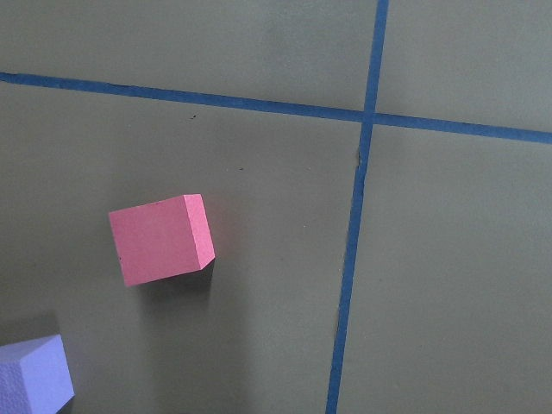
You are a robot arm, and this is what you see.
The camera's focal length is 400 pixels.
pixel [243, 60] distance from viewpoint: 36 centimetres
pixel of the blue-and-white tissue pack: Blue-and-white tissue pack not visible
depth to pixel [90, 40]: 37 centimetres
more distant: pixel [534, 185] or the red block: Pixel [534, 185]
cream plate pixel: No cream plate in view
